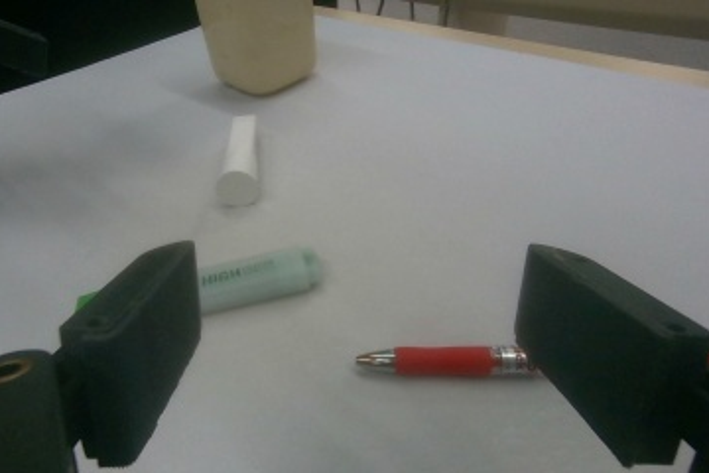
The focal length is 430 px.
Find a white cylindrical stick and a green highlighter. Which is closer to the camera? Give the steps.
White cylindrical stick: at (239, 162), depth ≈ 27.2 cm
Green highlighter: at (251, 278), depth ≈ 20.9 cm
Comparison: 20.9 < 27.2
Closer to the camera: green highlighter
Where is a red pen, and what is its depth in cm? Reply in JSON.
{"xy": [442, 361], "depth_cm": 17.3}
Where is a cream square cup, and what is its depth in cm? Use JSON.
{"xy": [258, 42], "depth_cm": 36.5}
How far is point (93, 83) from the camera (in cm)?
45.4
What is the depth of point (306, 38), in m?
0.391
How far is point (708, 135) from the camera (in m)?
0.295
